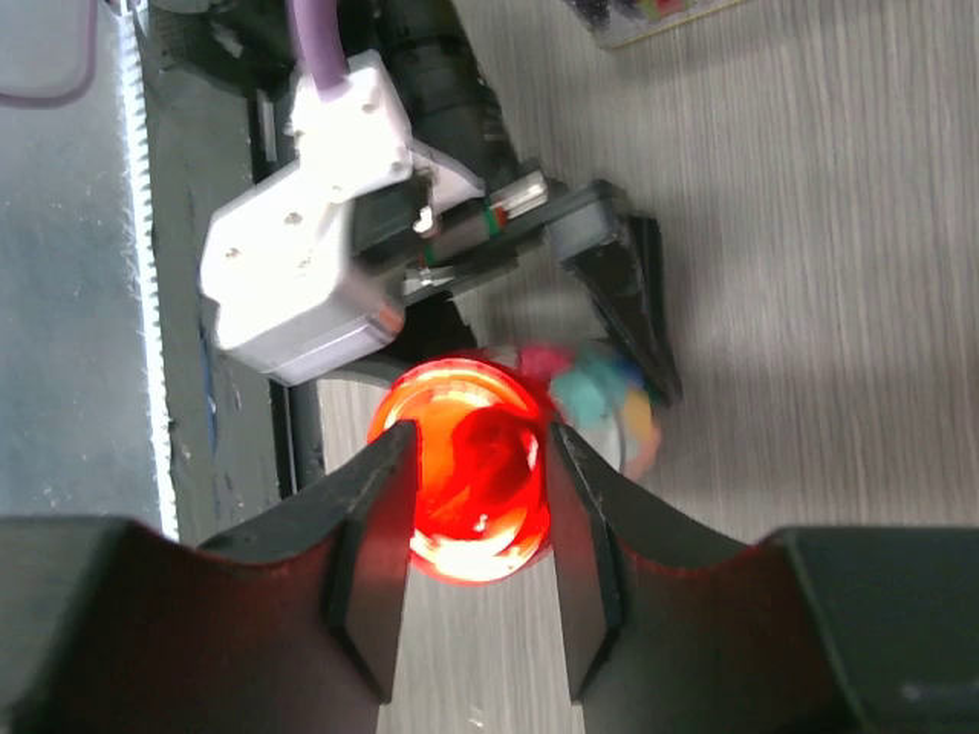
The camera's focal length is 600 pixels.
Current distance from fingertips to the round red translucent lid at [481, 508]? 20 mm.
